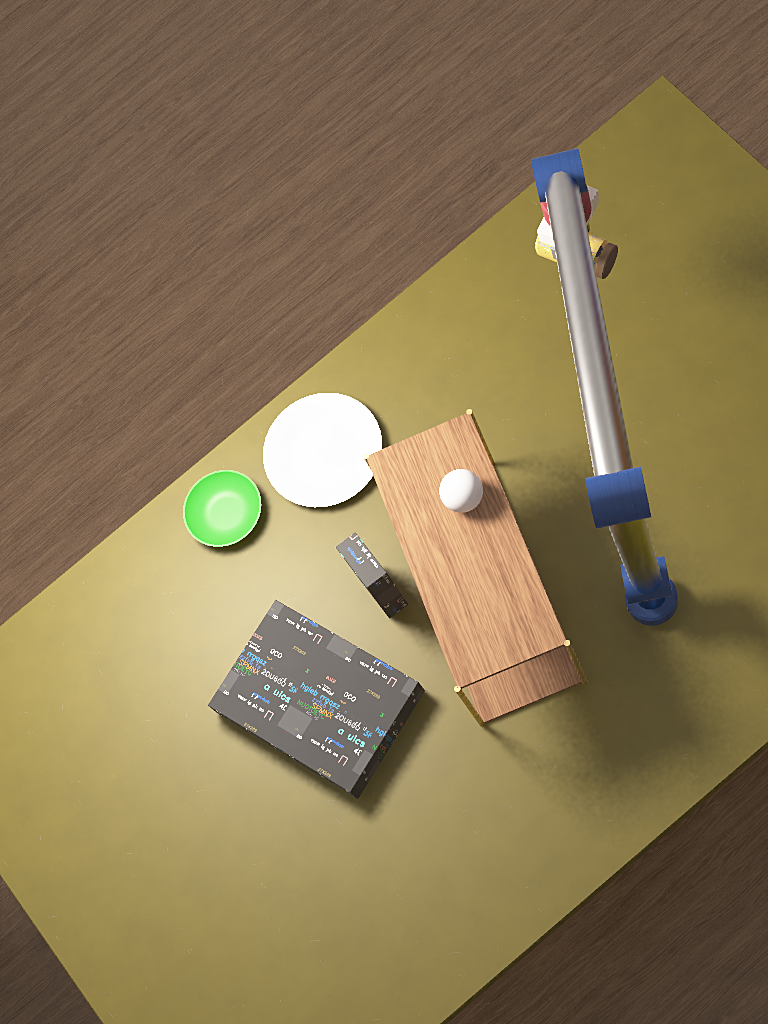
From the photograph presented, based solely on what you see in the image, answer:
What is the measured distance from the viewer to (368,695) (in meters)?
3.039

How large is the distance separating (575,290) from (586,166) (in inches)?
34.56

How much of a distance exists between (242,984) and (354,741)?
0.419 metres

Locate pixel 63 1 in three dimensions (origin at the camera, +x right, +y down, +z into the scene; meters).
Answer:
(-0.812, -1.293, 4.802)

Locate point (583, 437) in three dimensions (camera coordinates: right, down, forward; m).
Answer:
(0.334, -0.125, 3.171)

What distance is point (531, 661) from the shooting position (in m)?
3.051

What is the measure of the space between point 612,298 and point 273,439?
63.0 cm

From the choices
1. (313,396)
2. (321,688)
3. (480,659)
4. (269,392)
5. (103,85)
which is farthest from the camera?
(103,85)

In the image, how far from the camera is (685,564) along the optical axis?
306.0 cm

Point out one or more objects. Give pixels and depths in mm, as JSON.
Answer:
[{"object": "plate", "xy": [321, 449], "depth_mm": 3261}]

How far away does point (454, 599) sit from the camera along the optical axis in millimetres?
2877

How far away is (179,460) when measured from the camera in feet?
14.097

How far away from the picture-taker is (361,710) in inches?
119.42

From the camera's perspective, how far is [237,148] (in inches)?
178.90

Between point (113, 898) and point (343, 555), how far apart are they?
0.676 m

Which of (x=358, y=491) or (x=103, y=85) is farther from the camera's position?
(x=103, y=85)

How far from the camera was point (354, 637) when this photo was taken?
10.295 ft

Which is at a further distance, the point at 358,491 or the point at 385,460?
the point at 358,491
